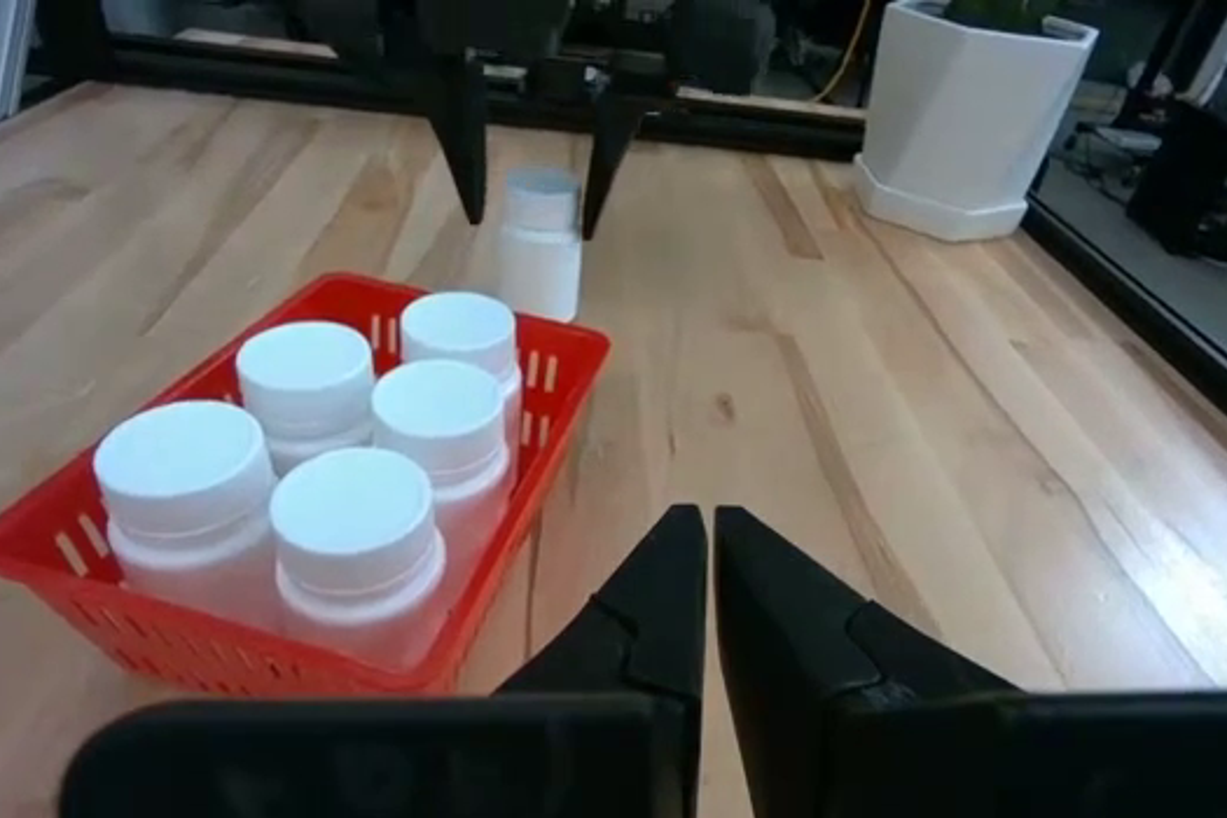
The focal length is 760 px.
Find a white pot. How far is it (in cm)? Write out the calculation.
Pixel: (971, 89)
Edges: (869, 102), (1050, 138)
Span in the image = √((1050 - 869)² + (138 - 102)²) = 185 px
Actual span ≈ 12.6 cm
Distance from the camera = focal length · actual span / span in the image = 760 · 12.6 / 185 = 51.8 cm
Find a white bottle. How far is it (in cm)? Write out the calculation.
Pixel: (354, 503)
Edges: (279, 566), (442, 552)
Span in the image = √((442 - 279)² + (566 - 552)²) = 164 px
Actual span ≈ 3.6 cm
Distance from the camera = focal length · actual span / span in the image = 760 · 3.6 / 164 = 16.7 cm
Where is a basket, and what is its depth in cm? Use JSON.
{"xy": [40, 548], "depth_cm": 18.0}
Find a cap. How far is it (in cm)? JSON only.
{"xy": [181, 463], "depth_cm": 17.8}
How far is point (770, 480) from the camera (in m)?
0.313
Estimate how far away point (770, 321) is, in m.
0.421
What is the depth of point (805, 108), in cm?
73.8
